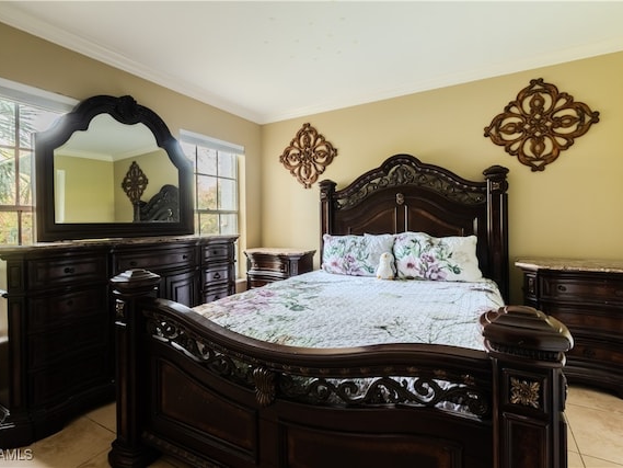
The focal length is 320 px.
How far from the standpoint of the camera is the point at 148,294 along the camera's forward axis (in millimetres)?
1591

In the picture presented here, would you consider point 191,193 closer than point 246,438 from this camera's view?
No

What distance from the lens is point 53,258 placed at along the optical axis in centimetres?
193

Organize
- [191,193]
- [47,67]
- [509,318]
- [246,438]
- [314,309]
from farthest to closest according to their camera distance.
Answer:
[191,193], [47,67], [314,309], [246,438], [509,318]

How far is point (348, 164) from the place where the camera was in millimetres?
3662

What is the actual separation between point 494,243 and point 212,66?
2.92m

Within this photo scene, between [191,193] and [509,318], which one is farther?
[191,193]

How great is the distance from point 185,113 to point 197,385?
9.01 feet

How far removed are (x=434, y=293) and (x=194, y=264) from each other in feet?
6.59

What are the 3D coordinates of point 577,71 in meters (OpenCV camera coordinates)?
(2.19, -1.34, 2.67)

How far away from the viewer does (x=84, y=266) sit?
2.10m

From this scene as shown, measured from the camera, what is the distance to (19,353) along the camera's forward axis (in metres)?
1.82

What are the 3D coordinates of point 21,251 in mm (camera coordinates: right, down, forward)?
(-1630, 99, 1781)

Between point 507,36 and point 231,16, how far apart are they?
6.69 ft

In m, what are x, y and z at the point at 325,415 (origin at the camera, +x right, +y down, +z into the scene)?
(0.05, 0.62, 1.09)

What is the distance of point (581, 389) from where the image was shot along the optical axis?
2.37 m

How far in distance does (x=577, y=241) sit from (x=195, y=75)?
12.0 feet

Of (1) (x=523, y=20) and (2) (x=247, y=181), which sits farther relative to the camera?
(2) (x=247, y=181)

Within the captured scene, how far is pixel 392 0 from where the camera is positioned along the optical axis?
78.6 inches

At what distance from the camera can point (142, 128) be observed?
2.84 meters

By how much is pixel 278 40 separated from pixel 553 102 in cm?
234

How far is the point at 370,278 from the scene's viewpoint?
2.80 metres

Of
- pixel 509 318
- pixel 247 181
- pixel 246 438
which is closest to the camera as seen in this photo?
pixel 509 318
